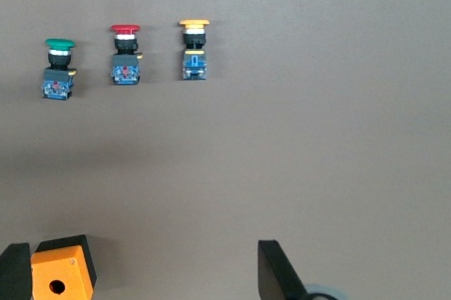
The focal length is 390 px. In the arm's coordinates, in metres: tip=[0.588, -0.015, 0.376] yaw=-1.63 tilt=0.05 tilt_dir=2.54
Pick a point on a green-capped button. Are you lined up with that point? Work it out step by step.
Green-capped button: pixel (57, 67)
Where the gripper would land: (166, 107)
Offset right in the image ≈ -0.143 m
Offset up in the image ≈ 0.059 m
Image right, in the arm's axes = (cos(yaw), sin(yaw)) = (cos(-1.63), sin(-1.63)) = (-0.059, -0.998)
Image up, in the arm's axes = (-sin(yaw), cos(yaw)) = (0.998, -0.059)
Move = offset right × image right + offset up × image up = -0.143 × (-0.059, -0.998) + 0.059 × (0.998, -0.059) = (0.067, 0.139) m
New position = tip + move = (0.588, -0.015) + (0.067, 0.139) = (0.655, 0.124) m
Length of the move = √(0.067² + 0.139²) = 0.154 m
Lined up (within 0.02 m)? 0.154 ≥ 0.02, so no
